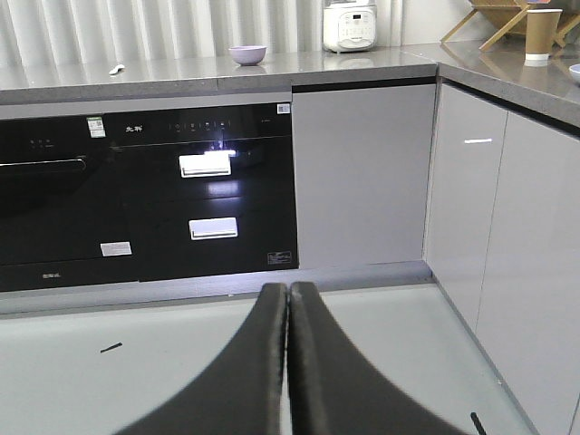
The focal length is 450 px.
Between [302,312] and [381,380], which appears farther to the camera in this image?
[302,312]

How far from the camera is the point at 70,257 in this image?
5.204 ft

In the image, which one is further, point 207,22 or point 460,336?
point 207,22

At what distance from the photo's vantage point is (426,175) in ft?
5.079

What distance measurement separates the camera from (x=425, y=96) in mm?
1433

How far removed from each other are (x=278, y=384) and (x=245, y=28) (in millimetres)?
2016

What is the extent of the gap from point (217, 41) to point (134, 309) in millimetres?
1147

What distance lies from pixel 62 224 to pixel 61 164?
0.215m

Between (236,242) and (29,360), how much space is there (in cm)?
75.6

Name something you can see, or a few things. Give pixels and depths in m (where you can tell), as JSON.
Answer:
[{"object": "bowl", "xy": [246, 54], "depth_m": 1.538}, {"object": "brown cup", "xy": [542, 33], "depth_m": 1.244}, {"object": "spoon", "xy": [115, 69], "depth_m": 1.596}, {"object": "light blue plate", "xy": [575, 72]}]

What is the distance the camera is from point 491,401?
1198 mm

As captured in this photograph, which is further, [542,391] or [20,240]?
[20,240]

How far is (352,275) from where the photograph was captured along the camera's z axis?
1.710m

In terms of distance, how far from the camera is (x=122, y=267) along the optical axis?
1622 millimetres

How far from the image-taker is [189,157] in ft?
4.830

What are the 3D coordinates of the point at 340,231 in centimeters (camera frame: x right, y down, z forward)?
(18.1, 10.4, 162.1)

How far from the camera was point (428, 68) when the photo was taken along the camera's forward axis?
4.560 ft

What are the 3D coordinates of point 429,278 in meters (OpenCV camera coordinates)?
(0.535, 0.292, 1.739)
